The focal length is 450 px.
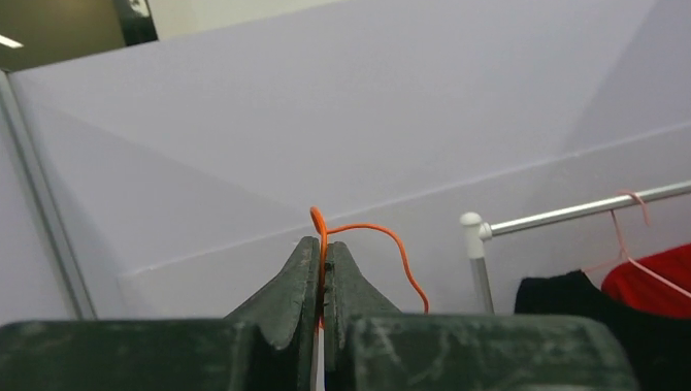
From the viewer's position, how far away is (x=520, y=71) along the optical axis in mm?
798

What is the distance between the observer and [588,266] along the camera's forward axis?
870 millimetres

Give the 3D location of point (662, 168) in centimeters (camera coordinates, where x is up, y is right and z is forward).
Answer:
(5.1, 60.6, 87.1)

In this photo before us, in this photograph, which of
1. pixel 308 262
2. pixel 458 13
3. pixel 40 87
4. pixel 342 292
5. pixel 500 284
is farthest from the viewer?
pixel 500 284

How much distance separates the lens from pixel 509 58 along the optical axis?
2.597 ft

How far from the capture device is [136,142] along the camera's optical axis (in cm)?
69.5

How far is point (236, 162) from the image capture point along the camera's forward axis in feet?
2.393

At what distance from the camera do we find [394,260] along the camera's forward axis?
0.803 metres

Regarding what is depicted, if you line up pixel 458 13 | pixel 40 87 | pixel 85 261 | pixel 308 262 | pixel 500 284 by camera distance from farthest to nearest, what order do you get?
pixel 500 284 > pixel 458 13 > pixel 85 261 > pixel 40 87 > pixel 308 262

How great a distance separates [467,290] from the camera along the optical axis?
0.833m

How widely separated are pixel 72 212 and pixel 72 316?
16.7 centimetres

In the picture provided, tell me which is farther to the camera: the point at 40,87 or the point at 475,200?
the point at 475,200

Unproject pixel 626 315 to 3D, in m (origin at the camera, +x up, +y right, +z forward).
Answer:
(-0.175, 0.411, 0.666)

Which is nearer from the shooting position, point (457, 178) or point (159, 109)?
point (159, 109)

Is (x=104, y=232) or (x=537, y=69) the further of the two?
(x=537, y=69)

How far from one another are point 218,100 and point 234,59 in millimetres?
71

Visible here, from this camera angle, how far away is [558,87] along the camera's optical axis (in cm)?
81.4

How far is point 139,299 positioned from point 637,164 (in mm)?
936

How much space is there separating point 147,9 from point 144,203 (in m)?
0.327

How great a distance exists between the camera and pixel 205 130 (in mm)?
713

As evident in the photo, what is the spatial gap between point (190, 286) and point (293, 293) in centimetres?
70.6

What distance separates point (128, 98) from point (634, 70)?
0.889 m

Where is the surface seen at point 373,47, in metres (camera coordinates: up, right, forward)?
(0.247, 0.047, 0.747)
